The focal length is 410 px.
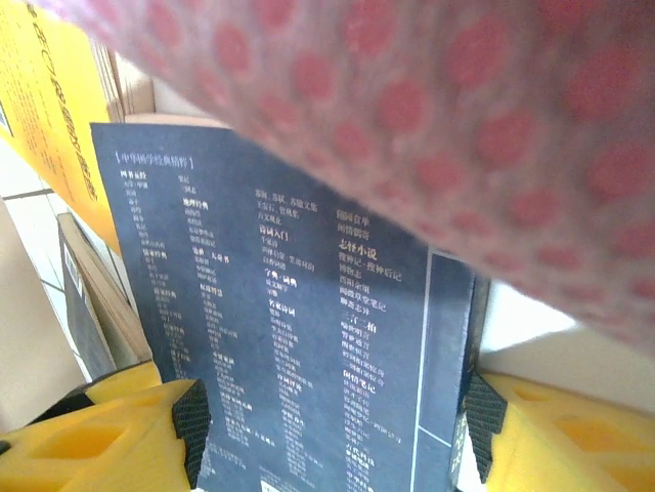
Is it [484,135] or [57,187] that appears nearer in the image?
[484,135]

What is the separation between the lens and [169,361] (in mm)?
177

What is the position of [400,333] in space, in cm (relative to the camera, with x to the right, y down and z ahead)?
(1.7, 1.9, 9.2)

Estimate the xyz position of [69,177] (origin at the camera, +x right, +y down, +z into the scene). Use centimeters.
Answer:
(-13.2, -3.7, 20.5)

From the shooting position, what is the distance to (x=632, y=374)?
7.0cm

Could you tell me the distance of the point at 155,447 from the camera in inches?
2.71

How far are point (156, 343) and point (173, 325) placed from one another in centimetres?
2.4

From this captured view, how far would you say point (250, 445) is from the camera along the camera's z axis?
0.165m

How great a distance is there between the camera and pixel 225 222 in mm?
118

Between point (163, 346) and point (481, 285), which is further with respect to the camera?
point (163, 346)

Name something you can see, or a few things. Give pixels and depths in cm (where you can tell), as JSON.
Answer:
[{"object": "printed cover", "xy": [307, 306], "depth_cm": 11.0}, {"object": "pink backpack", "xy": [461, 123]}]

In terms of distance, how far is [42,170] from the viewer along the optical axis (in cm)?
23.7

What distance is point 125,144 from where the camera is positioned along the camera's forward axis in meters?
0.132

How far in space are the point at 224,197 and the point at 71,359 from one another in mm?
553

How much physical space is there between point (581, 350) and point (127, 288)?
25.4 cm

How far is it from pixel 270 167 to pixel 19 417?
1.982ft

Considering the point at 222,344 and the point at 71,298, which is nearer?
the point at 222,344

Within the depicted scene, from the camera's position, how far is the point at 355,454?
0.124m
